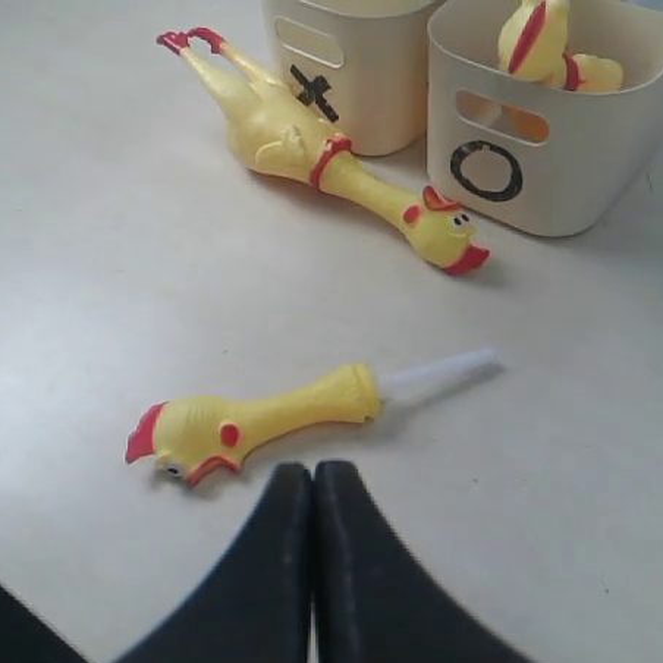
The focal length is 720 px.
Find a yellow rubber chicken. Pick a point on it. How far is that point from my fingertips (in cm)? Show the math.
Where the fingertips would meet: pixel (309, 513), depth ≈ 12.0 cm
Yellow rubber chicken: pixel (277, 138), depth ≈ 61.1 cm
Ahead = object depth − fingertip depth = 61.1 − 12.0 = 49.1 cm
Right of the fingertips ≈ -2.9 cm
Down from the fingertips ≈ -18.6 cm
Total distance = √(ahead² + right² + down²) = √(49.1² + (-2.9)² + (-18.6)²) = 52.6 cm
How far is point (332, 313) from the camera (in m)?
0.56
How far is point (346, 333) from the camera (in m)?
0.55
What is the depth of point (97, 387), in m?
0.53
